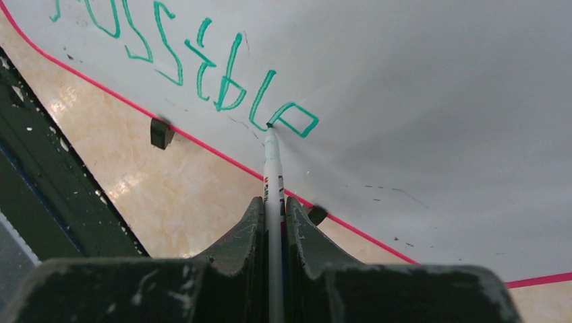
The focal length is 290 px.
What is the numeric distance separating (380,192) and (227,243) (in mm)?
128

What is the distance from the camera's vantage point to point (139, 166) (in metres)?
0.289

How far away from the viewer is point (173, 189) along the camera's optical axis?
290 mm

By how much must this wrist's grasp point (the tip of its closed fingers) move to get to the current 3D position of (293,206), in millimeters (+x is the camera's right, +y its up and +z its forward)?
(7, 3, -30)

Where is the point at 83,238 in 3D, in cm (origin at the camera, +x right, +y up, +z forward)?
(-22.2, -8.2, 31.6)

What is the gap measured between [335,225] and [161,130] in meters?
0.175

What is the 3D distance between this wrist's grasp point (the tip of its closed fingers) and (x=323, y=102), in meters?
0.057

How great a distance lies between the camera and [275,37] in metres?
0.132

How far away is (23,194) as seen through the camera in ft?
1.013

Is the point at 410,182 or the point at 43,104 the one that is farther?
the point at 43,104

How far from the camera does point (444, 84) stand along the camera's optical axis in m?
0.113

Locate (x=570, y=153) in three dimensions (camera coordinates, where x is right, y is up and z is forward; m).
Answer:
(0.111, 0.004, 0.113)

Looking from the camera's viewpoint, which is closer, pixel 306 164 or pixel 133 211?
pixel 306 164

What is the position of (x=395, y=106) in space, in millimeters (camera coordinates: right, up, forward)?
(50, 26, 132)

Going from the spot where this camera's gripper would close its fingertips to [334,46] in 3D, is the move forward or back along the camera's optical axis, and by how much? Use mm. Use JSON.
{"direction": "back", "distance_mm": 27}

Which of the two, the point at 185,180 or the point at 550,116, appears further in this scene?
the point at 185,180

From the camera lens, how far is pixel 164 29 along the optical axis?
16.1 centimetres

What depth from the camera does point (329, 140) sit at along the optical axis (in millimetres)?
170

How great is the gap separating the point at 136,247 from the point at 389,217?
261mm

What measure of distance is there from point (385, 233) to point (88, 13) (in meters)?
0.251

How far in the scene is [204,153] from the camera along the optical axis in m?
0.278

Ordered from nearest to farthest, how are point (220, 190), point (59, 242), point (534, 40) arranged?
point (534, 40) → point (220, 190) → point (59, 242)

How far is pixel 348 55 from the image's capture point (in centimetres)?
12.3

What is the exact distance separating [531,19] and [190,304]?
0.388ft

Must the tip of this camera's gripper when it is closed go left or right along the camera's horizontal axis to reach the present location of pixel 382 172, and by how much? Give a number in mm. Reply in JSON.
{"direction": "right", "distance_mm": 60}

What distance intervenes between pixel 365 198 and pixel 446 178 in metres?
0.058

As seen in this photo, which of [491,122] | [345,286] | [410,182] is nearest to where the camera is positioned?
[345,286]
